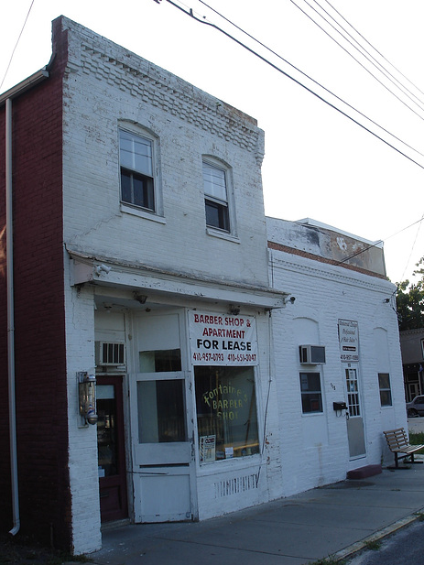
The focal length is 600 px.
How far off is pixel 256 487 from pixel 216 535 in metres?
2.38

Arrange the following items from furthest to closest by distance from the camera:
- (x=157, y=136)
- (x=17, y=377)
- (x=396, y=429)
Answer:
(x=396, y=429)
(x=157, y=136)
(x=17, y=377)

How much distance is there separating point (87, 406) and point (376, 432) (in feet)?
30.5

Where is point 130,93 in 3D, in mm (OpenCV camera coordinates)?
(-1314, -3042, 9753)

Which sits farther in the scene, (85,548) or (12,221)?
(12,221)

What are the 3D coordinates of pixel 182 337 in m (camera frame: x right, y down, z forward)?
(-0.47, 0.89, 9.79)

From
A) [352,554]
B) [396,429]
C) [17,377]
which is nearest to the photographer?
[352,554]

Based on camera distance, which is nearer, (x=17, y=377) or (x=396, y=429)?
(x=17, y=377)

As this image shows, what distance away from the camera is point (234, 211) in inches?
453

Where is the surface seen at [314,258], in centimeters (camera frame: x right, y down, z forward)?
(233, -54, 1373)

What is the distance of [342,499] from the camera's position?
10737 millimetres

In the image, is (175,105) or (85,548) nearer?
(85,548)

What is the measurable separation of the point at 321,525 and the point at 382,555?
1.74 meters

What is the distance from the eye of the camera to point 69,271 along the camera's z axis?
26.7ft

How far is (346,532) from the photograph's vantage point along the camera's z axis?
320 inches

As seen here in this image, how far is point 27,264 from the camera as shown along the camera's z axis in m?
8.64

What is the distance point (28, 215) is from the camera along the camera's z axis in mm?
8736

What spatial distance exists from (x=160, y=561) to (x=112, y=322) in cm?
380

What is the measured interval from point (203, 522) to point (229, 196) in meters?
5.82

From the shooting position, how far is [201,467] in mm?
9551

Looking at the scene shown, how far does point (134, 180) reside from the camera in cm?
972

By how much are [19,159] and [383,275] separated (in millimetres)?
11234

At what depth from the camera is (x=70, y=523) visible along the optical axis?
7.46 metres
